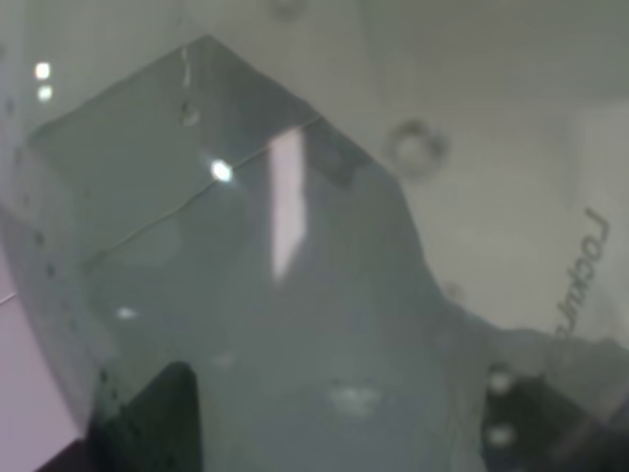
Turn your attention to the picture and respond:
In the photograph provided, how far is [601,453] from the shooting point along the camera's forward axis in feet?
0.273

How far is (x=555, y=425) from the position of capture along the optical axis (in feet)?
0.302

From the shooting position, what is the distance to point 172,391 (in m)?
0.107

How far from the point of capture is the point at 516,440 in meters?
0.103

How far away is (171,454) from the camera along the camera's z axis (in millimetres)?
103

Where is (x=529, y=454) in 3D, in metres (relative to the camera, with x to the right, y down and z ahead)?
(0.034, 0.035, 0.098)

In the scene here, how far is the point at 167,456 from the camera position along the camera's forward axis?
101mm

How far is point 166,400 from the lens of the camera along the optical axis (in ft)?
0.342

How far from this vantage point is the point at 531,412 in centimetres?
9.9

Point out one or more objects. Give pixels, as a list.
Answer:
- bottle (296, 296)
